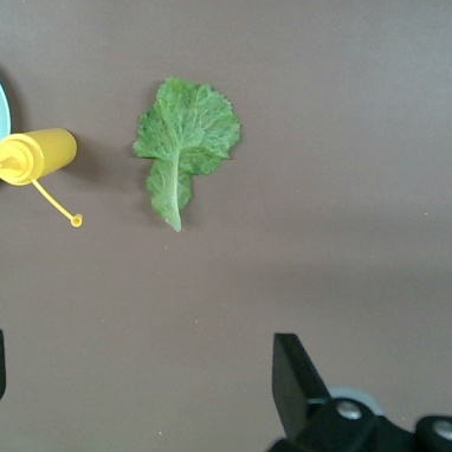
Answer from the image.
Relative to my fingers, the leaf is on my right.
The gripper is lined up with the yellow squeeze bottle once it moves 11.8cm to the left and 4.8cm up.
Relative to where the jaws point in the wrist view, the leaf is 7.0cm up.
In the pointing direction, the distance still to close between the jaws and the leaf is 37.3cm.
